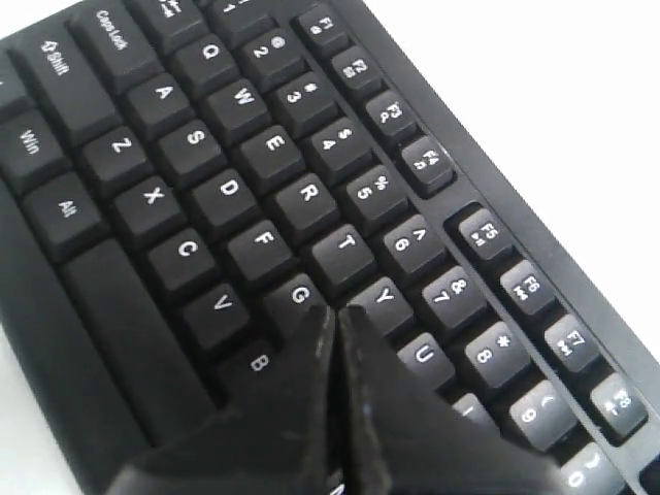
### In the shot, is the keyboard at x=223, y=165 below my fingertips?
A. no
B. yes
A.

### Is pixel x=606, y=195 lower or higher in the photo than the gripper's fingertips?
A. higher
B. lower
A.

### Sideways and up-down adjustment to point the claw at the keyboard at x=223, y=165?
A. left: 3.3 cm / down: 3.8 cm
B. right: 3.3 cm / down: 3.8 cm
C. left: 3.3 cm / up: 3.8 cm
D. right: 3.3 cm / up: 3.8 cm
C.

